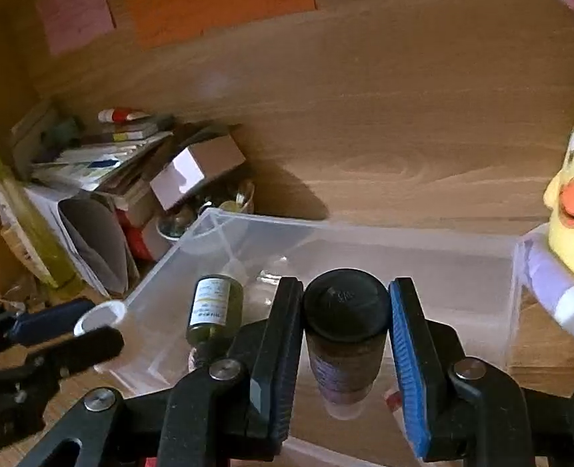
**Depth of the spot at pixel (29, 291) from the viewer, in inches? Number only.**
18.8

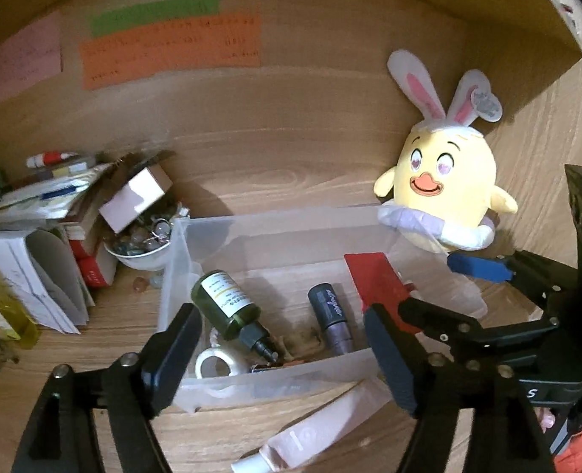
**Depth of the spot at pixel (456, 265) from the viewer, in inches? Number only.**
7.3

